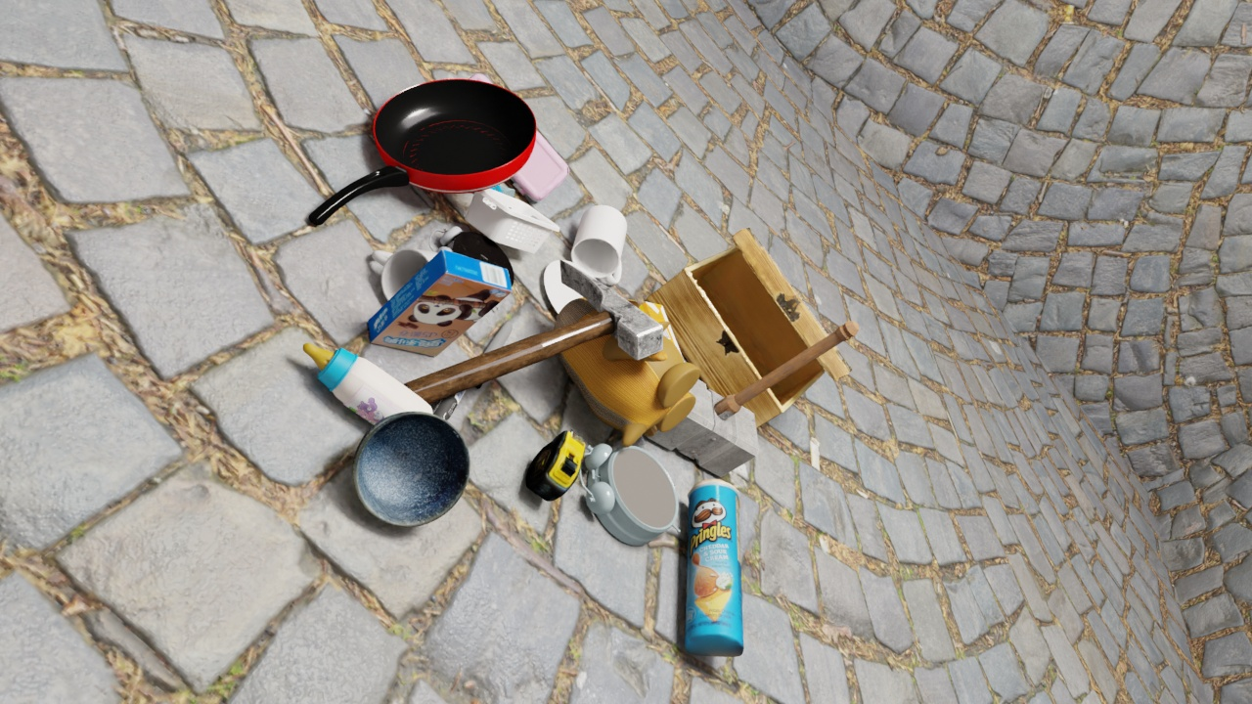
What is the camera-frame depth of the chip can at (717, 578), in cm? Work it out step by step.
Edge pixels: (713, 479), (713, 655)
Physical span across the view ≈ 22.6 cm
Apparent span = 655 − 479 = 176 px
Focal length ≈ 900 px
Depth = focal length × physical span / apparent span = 900 × 22.6 / 176 = 115.6 cm
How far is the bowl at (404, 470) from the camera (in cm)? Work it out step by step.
Edge pixels: (353, 470), (469, 470)
Physical span across the view ≈ 11.5 cm
Apparent span = 469 − 353 = 116 px
Depth = focal length × physical span / apparent span = 900 × 11.5 / 116 = 89.2 cm
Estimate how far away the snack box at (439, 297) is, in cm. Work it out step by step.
Edge pixels: (390, 347), (487, 262)
Physical span across the view ≈ 14.2 cm
Apparent span = √((487 − 390)² + (347 − 262)²) = 129 px
Depth = focal length × physical span / apparent span = 900 × 14.2 / 129 = 99.1 cm
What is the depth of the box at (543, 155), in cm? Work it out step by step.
Edge pixels: (469, 78), (560, 184)
Physical span across the view ≈ 21.1 cm
Apparent span = √((560 − 469)² + (184 − 78)²) = 140 px
Depth = focal length × physical span / apparent span = 900 × 21.1 / 140 = 135.6 cm
